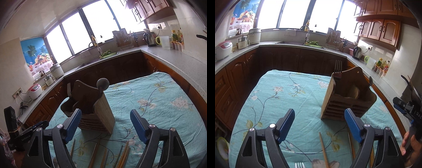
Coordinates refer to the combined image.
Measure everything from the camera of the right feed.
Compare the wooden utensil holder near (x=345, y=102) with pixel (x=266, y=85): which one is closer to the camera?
the wooden utensil holder near (x=345, y=102)

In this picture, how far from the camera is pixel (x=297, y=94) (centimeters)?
about 31.7 cm

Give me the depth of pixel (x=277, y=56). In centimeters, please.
about 103.5 cm

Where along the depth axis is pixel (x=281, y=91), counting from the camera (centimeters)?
about 30.9 cm

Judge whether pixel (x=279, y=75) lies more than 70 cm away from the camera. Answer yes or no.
no

